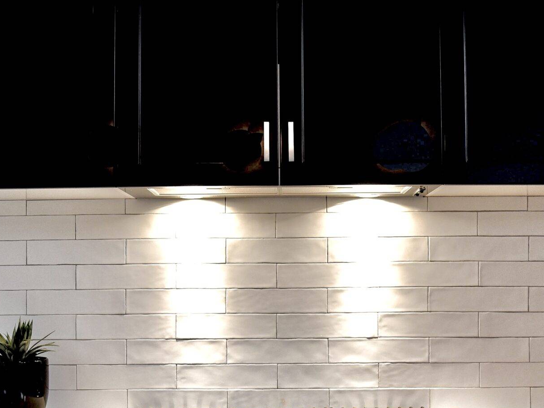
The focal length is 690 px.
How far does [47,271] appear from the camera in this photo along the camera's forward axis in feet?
8.14

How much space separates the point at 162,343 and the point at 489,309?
3.89 ft

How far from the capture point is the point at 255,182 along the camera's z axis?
6.92 feet

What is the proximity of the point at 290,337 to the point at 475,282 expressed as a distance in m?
0.70

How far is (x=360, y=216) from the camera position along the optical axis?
2.48 meters

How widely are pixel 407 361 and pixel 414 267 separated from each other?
34cm

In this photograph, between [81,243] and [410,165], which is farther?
[81,243]

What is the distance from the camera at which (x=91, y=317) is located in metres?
2.46

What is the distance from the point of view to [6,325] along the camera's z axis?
247 centimetres

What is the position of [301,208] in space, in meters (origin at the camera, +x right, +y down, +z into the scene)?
(0.11, 0.02, 2.49)

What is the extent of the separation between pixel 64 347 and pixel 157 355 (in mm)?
341

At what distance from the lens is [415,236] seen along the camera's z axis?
8.12 feet

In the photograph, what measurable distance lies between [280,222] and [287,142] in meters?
0.44

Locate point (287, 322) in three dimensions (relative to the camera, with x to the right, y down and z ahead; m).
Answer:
(0.06, 0.43, 2.44)

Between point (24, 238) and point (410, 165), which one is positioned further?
point (24, 238)

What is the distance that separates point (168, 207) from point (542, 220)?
1355mm

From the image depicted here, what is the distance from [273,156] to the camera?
6.96 feet

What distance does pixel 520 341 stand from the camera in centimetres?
242

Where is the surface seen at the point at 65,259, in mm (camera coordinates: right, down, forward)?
(-745, 205, 2487)

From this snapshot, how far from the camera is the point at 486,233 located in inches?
97.5
